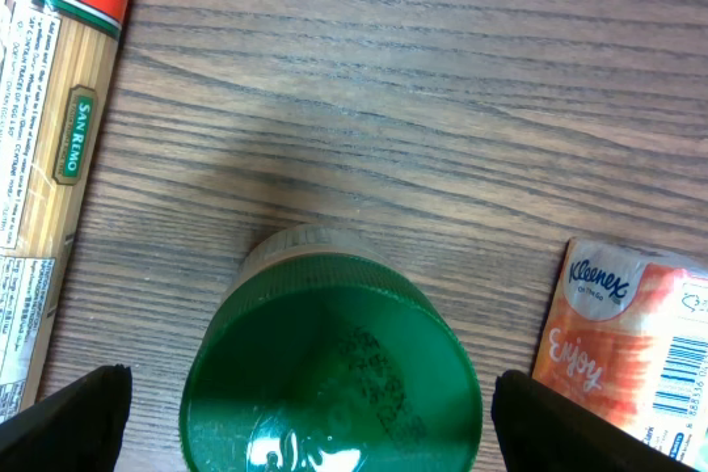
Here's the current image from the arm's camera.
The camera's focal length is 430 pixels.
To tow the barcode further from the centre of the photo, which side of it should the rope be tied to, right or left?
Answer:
right
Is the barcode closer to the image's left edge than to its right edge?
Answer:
no
